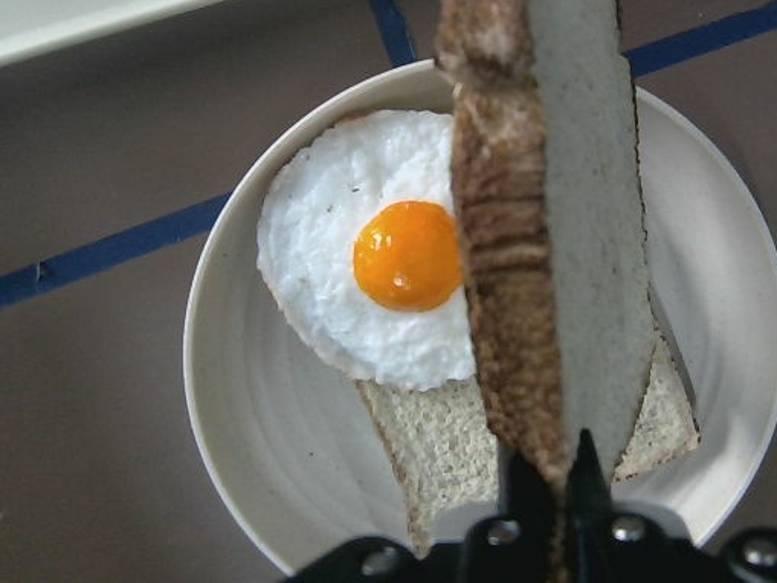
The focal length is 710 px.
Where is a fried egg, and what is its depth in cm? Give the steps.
Position in the image: (357, 248)
Edge pixels: (348, 121), (372, 379)
Apparent span = √((372 − 348)² + (379 − 121)²) = 259 px
True span ≈ 8.2 cm
Distance = focal length × true span / apparent span = 710 × 8.2 / 259 = 22.5 cm
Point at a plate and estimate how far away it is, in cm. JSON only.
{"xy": [293, 454], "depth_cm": 24.4}
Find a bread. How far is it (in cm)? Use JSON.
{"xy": [571, 350], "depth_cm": 13.0}
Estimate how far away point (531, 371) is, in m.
0.125
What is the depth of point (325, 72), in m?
0.239
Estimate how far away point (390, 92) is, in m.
0.219
